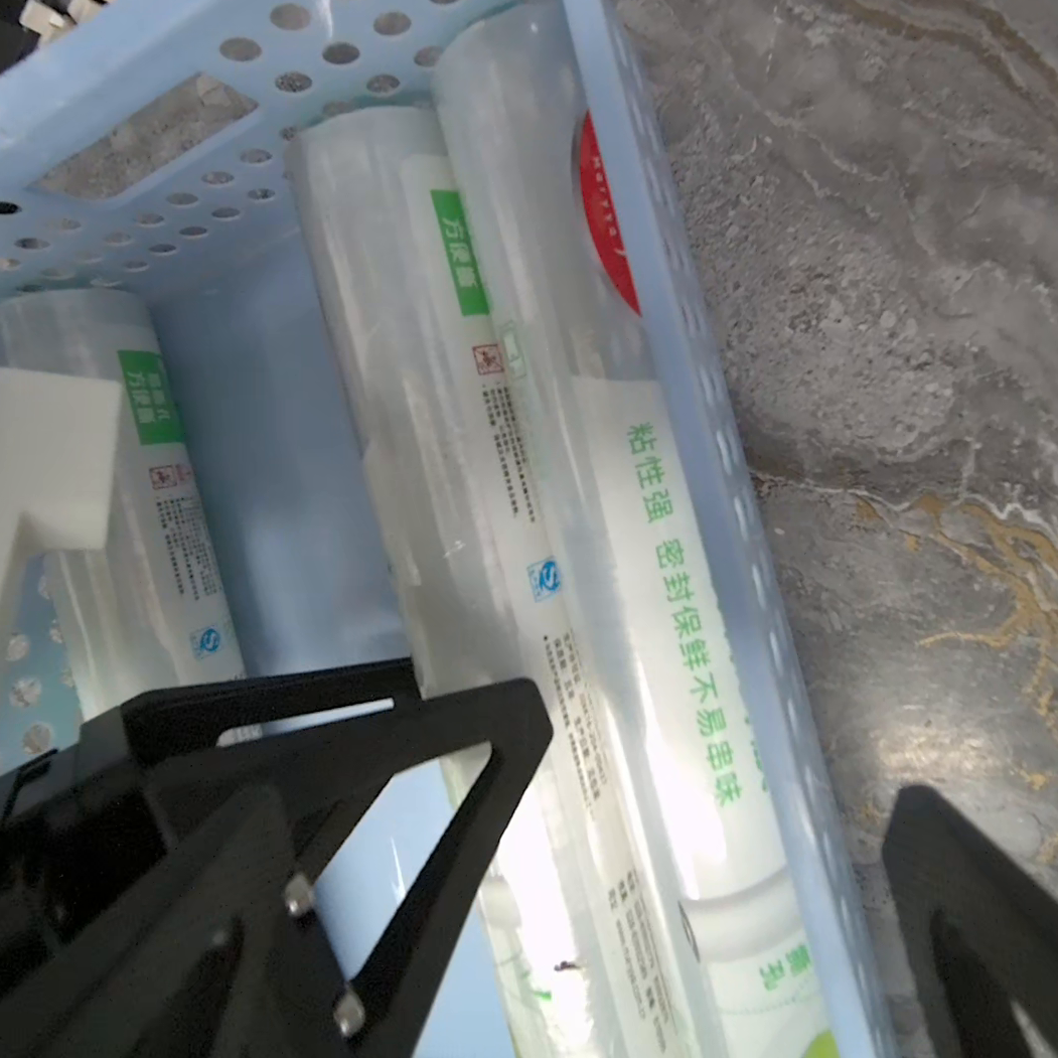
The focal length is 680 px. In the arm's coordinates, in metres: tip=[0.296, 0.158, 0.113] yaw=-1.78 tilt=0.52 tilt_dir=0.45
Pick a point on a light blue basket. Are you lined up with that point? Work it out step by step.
Light blue basket: pixel (231, 290)
Spot straight below the gripper: (690, 675)
Gap right in the image ≈ -0.177 m
Gap up in the image ≈ 0.093 m
Image right, in the arm's axes = (cos(yaw), sin(yaw)) = (cos(-1.78), sin(-1.78)) = (-0.208, -0.978)
Image up, in the arm's axes = (-sin(yaw), cos(yaw)) = (0.978, -0.208)
Move = gap right · image right + gap up · image up = -0.177 · (-0.208, -0.978) + 0.093 · (0.978, -0.208) = (0.128, 0.154) m
New position = tip + move = (0.296, 0.158) + (0.128, 0.154) = (0.424, 0.312) m
Length of the move = √(0.128² + 0.154²) = 0.200 m
Lined up (within 0.02 m)? 0.200 ≥ 0.02, so no
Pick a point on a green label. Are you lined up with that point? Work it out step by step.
Green label: pixel (156, 416)
Spot straight below the gripper: (690, 675)
Gap right in the image ≈ -0.197 m
Gap up in the image ≈ 0.051 m
Image right, in the arm's axes = (cos(yaw), sin(yaw)) = (cos(-1.78), sin(-1.78)) = (-0.208, -0.978)
Image up, in the arm's axes = (-sin(yaw), cos(yaw)) = (0.978, -0.208)
Move = gap right · image right + gap up · image up = -0.197 · (-0.208, -0.978) + 0.051 · (0.978, -0.208) = (0.091, 0.182) m
New position = tip + move = (0.296, 0.158) + (0.091, 0.182) = (0.387, 0.340) m
Length of the move = √(0.091² + 0.182²) = 0.203 m
Lined up (within 0.02 m)? 0.203 ≥ 0.02, so no
